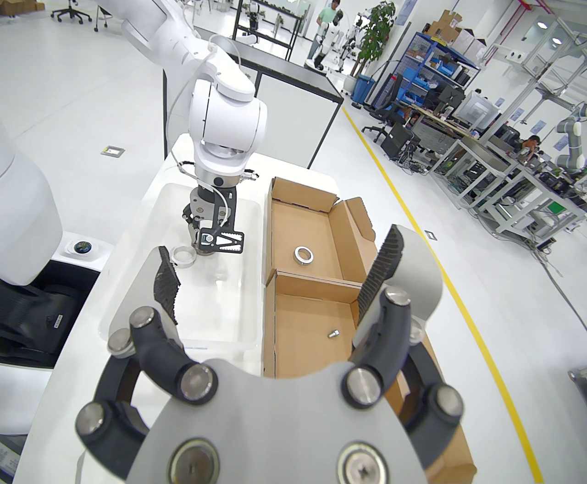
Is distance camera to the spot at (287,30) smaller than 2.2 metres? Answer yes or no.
No.

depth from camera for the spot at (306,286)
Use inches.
17.7 inches from the camera.

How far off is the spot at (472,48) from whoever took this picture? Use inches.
About 149.2 inches.

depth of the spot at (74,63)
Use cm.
Depth: 242.2 centimetres.

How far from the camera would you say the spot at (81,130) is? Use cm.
Estimated at 171.4 centimetres.

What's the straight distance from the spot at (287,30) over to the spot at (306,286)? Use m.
Straight line: 5.274 metres.

